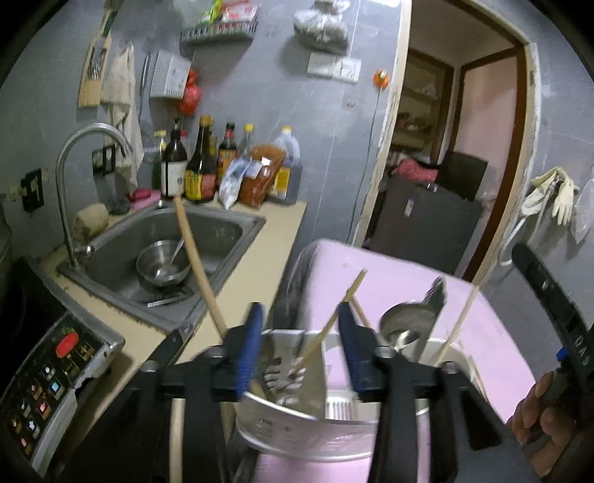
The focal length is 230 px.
Between the point at (284, 382) and the point at (119, 156), the lens is nearest to the point at (284, 382).
Taking the point at (153, 327) as the reference, the point at (389, 112) is farther away by 15 inches.
The point at (333, 209) has a depth from the camera of 32 inches.
The real-world distance between the point at (348, 282) and the point at (119, 156) is approximately 25 inches.
Weighing the point at (348, 282) against the point at (396, 230) for camera distance, the nearer is the point at (348, 282).
The segment joining the point at (389, 112) and the point at (284, 382) has a length of 32 inches.
In the real scene, the point at (396, 230) and the point at (333, 209) are separated by 29 inches, point to point.
